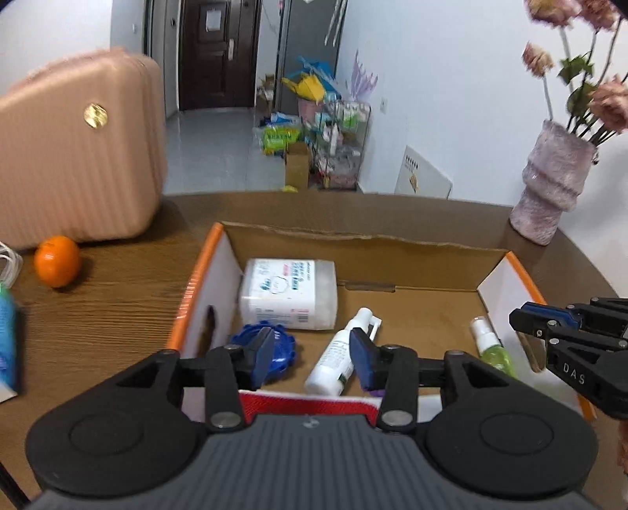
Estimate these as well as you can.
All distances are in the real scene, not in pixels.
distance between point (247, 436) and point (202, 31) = 462 centimetres
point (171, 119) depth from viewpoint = 338 centimetres
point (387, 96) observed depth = 147 centimetres
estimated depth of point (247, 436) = 5 centimetres
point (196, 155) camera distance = 244 centimetres
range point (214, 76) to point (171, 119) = 90 centimetres
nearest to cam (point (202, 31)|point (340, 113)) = point (340, 113)
